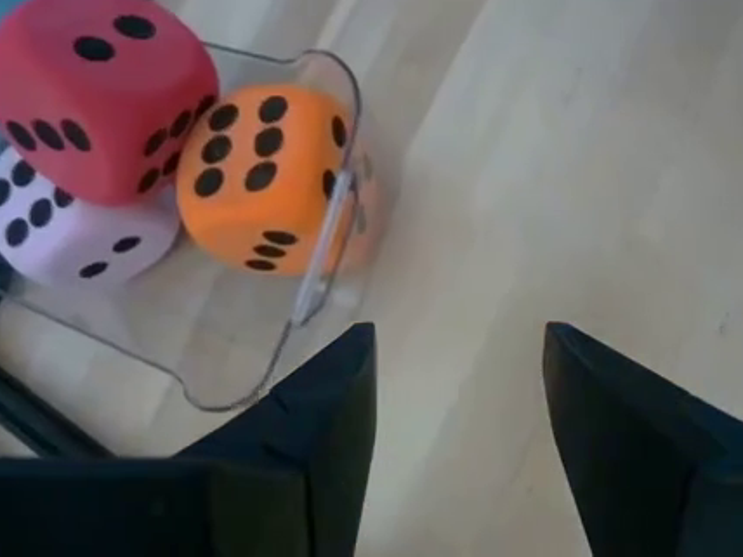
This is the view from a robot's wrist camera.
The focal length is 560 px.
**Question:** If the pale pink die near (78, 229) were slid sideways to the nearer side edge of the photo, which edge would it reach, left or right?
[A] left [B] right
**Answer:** [A]

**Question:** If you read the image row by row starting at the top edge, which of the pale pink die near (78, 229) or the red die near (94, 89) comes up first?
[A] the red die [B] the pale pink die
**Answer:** [A]

